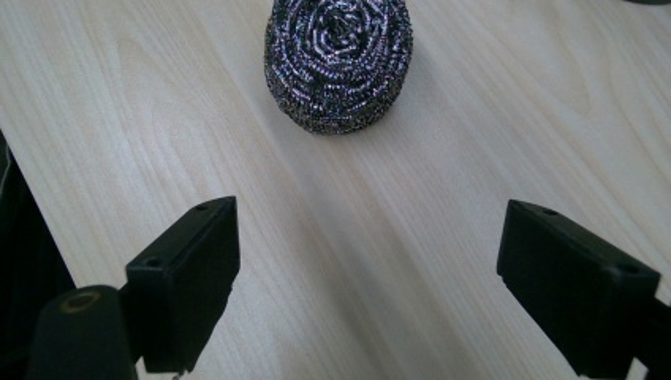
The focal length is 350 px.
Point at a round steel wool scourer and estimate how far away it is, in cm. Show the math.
Position in the image: (339, 41)
Edge pixels: (265, 67), (407, 67)
Apparent size = 407 - 265 = 142 px
Physical size ~ 5.3 cm
Depth = focal length * physical size / apparent size = 350 * 5.3 / 142 = 13.1 cm
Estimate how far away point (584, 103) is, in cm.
15.5
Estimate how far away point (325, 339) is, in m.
0.15
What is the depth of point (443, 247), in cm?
15.0
